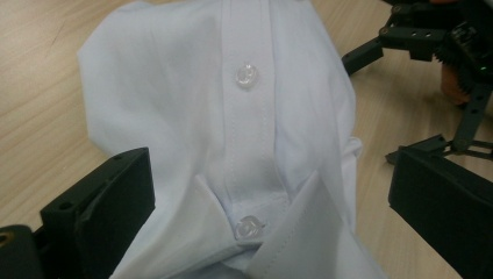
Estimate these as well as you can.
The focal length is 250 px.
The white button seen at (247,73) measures 1.1cm across.
